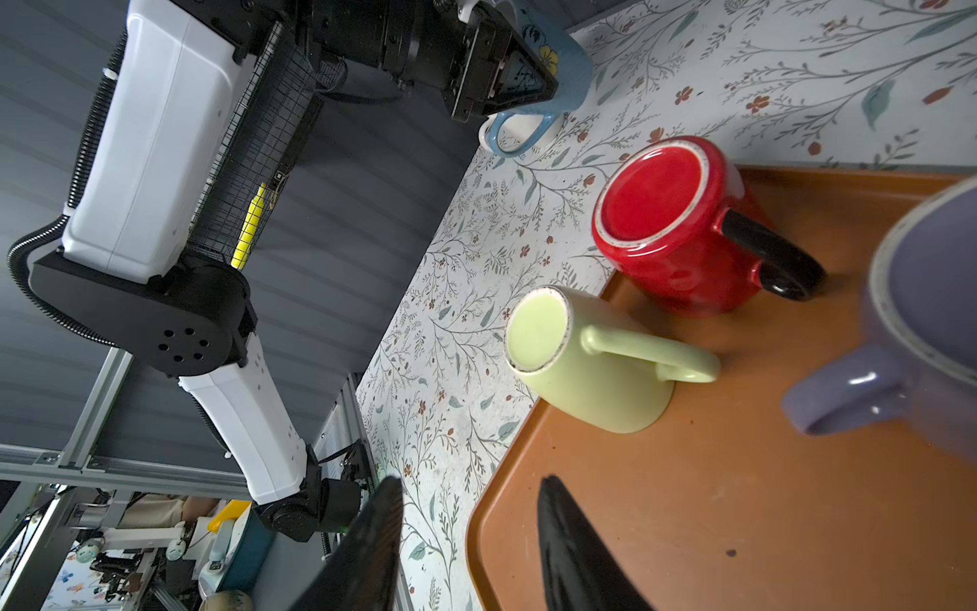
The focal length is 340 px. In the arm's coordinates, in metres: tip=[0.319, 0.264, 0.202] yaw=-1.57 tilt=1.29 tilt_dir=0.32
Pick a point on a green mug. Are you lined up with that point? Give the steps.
Green mug: at (605, 372)
Where the gripper would land, going straight down: (714, 541)
Error right in the image ≈ -0.004 m
Error up in the image ≈ 0.075 m
Image right, in the arm's axes = (cos(yaw), sin(yaw)) = (cos(-1.57), sin(-1.57)) = (0.001, -1.000)
Image up, in the arm's axes = (-sin(yaw), cos(yaw)) = (1.000, 0.001)
Move = error right · image right + error up · image up = -0.004 · (0.001, -1.000) + 0.075 · (1.000, 0.001) = (0.075, 0.004) m
Target = tip + move = (0.319, 0.264) + (0.075, 0.004) = (0.394, 0.268) m
Distance to move = √(0.075² + 0.004²) = 0.075 m
Lined up (within 0.02 m)? 0.075 ≥ 0.02, so no
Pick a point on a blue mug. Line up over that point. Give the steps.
Blue mug: at (568, 62)
Where the gripper would land, going straight down: (714, 541)
Error right in the image ≈ 0.053 m, ignoring height (the point only appears left of the landing spot because of the viewpoint)
Error up in the image ≈ 0.347 m
Image right, in the arm's axes = (cos(yaw), sin(yaw)) = (cos(-1.57), sin(-1.57)) = (0.001, -1.000)
Image up, in the arm's axes = (-sin(yaw), cos(yaw)) = (1.000, 0.001)
Move = error right · image right + error up · image up = 0.053 · (0.001, -1.000) + 0.347 · (1.000, 0.001) = (0.347, -0.053) m
Target = tip + move = (0.319, 0.264) + (0.347, -0.053) = (0.666, 0.211) m
Distance to move = √(0.347² + (-0.053)²) = 0.351 m
Lined up to begin with (within 0.02 m)? 0.351 ≥ 0.02, so no
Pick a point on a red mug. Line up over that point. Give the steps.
Red mug: at (683, 230)
Where the gripper would land, going straight down: (714, 541)
Error right in the image ≈ 0.066 m, ignoring height (the point only appears left of the landing spot because of the viewpoint)
Error up in the image ≈ 0.122 m
Image right, in the arm's axes = (cos(yaw), sin(yaw)) = (cos(-1.57), sin(-1.57)) = (0.001, -1.000)
Image up, in the arm's axes = (-sin(yaw), cos(yaw)) = (1.000, 0.001)
Move = error right · image right + error up · image up = 0.066 · (0.001, -1.000) + 0.122 · (1.000, 0.001) = (0.122, -0.066) m
Target = tip + move = (0.319, 0.264) + (0.122, -0.066) = (0.441, 0.198) m
Distance to move = √(0.122² + (-0.066)²) = 0.139 m
Lined up to begin with (within 0.02 m)? 0.139 ≥ 0.02, so no
